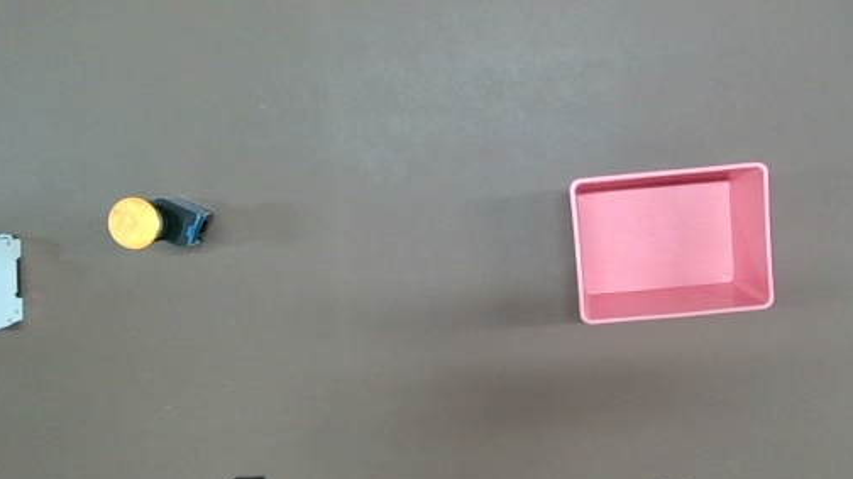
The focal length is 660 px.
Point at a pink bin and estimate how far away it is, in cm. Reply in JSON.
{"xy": [669, 244], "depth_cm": 55.1}
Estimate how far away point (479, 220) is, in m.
0.56
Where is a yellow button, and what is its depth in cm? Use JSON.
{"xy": [136, 224], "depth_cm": 48.6}
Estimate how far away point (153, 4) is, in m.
0.54
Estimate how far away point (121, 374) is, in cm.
58.2
